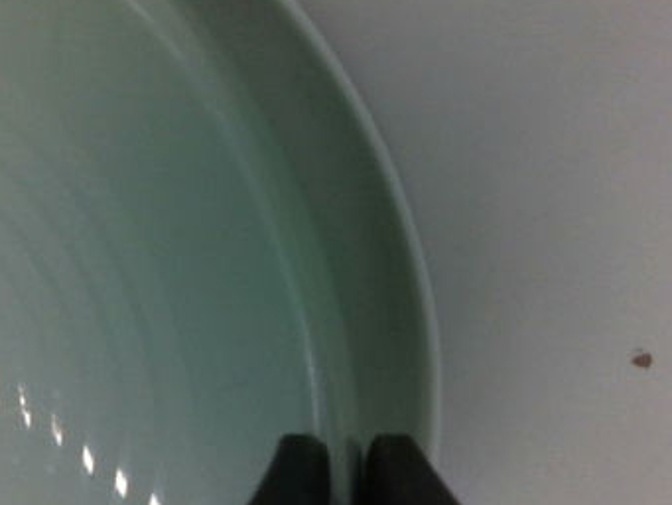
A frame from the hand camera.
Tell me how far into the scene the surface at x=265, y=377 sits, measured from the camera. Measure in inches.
Approximately 5.9 inches

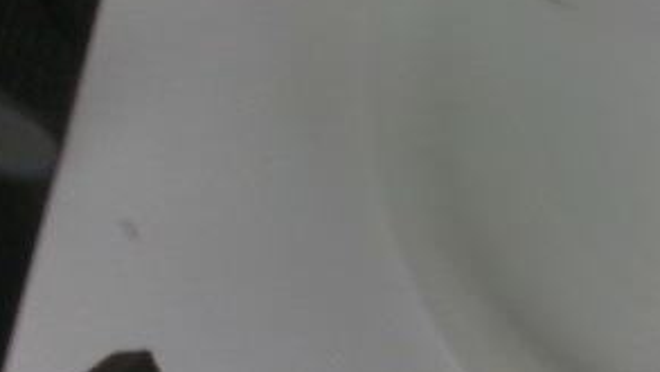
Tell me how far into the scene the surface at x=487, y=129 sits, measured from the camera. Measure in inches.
Approximately 8.7 inches

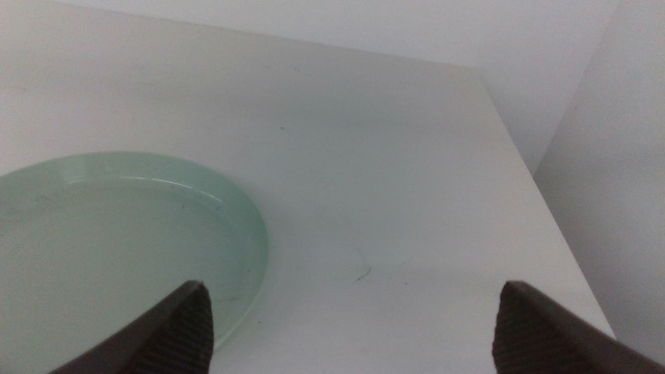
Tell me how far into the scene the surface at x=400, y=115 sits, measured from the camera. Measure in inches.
Approximately 19.4 inches

